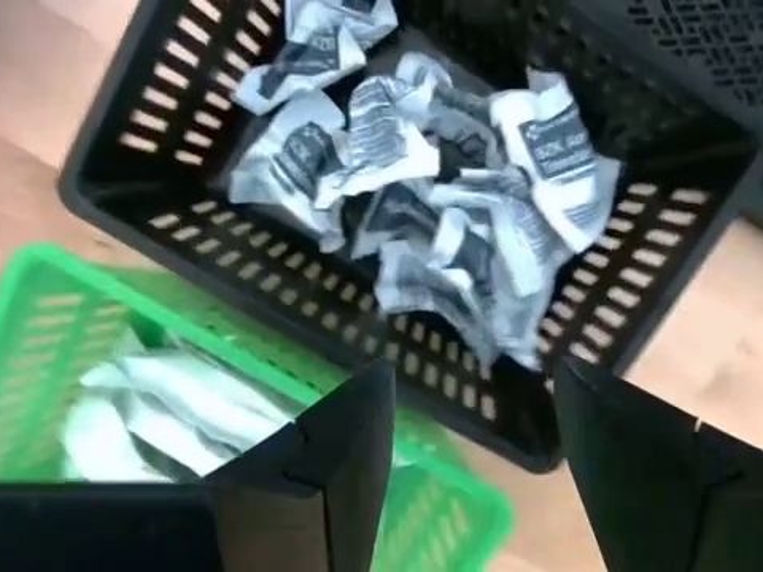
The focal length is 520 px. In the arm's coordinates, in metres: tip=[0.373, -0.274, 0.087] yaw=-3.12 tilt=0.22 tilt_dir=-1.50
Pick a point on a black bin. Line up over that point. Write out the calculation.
Black bin: at (151, 207)
Going straight down, the gripper lands at: (458, 316)
Error right in the picture ≈ -0.090 m
Error up in the picture ≈ 0.036 m
Picture right, in the arm's axes = (cos(yaw), sin(yaw)) = (cos(-3.12), sin(-3.12)) = (-1.000, -0.022)
Picture up, in the arm's axes = (-sin(yaw), cos(yaw)) = (0.022, -1.000)
Move = error right * picture right + error up * picture up = -0.090 * (-1.000, -0.022) + 0.036 * (0.022, -1.000) = (0.091, -0.034) m
Goal = tip + move = (0.373, -0.274) + (0.091, -0.034) = (0.464, -0.308) m
Length of the move = sqrt(0.091^2 + (-0.034)^2) = 0.097 m
Lined up before moving (within 0.02 m)? 0.097 >= 0.02, so no
